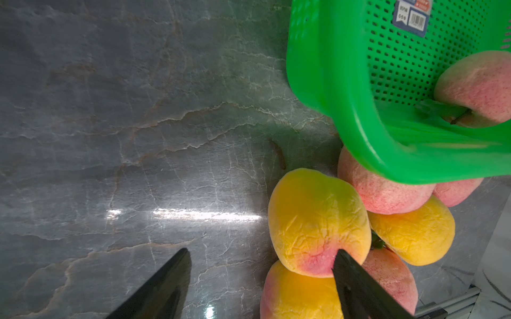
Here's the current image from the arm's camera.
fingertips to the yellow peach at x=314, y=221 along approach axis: 1 inch.
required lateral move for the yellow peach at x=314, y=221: Right.
